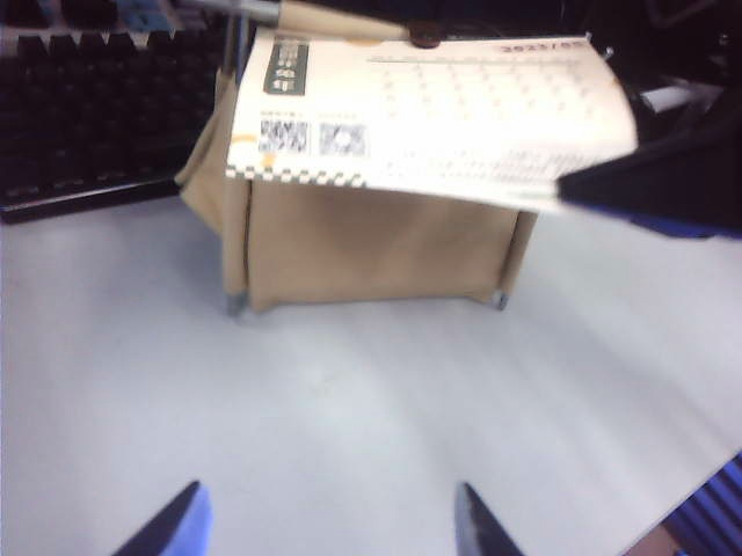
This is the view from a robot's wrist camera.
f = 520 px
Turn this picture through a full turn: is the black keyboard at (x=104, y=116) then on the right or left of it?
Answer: left
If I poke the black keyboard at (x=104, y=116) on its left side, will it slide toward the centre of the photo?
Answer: yes
